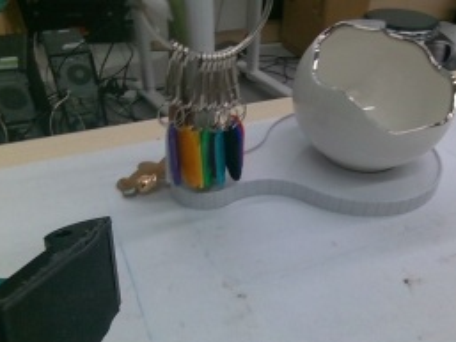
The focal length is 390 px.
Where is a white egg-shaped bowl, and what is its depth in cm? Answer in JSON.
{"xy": [377, 93], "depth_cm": 37.0}
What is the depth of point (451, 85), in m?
0.319
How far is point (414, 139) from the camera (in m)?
0.291
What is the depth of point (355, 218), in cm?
31.3
